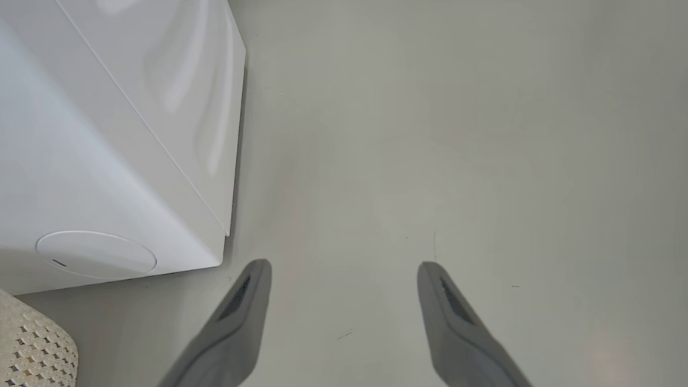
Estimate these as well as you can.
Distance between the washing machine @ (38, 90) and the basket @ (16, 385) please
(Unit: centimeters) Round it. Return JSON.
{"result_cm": 26}
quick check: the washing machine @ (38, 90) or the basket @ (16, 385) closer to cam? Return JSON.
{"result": "washing machine"}
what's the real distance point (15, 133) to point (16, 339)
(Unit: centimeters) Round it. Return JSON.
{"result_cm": 20}
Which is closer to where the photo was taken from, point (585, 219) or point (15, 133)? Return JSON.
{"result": "point (15, 133)"}
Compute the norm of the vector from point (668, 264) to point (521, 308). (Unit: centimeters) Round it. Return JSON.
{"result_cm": 14}
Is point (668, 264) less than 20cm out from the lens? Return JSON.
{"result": false}
